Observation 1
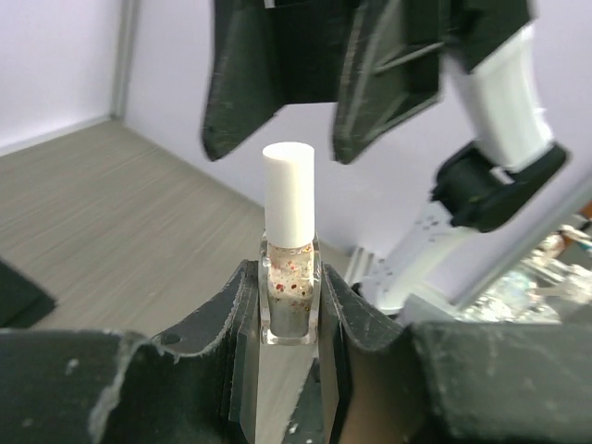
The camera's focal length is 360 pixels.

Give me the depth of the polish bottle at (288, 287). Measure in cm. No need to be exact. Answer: 12 centimeters
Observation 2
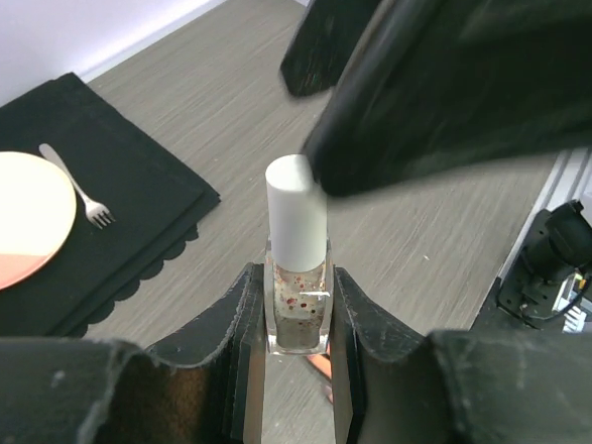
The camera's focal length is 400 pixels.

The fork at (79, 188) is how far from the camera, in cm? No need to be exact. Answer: 55 centimeters
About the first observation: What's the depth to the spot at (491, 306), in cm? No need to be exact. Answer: 94 centimeters
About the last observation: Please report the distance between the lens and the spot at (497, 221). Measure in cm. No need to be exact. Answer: 61 centimeters
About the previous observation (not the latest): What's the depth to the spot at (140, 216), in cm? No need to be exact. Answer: 72 centimeters
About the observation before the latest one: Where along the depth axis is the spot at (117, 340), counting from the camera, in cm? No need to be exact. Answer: 3 centimeters
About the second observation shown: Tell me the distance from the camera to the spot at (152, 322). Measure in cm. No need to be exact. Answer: 48 centimeters
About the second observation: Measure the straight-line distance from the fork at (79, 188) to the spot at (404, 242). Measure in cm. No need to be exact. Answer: 46 centimeters
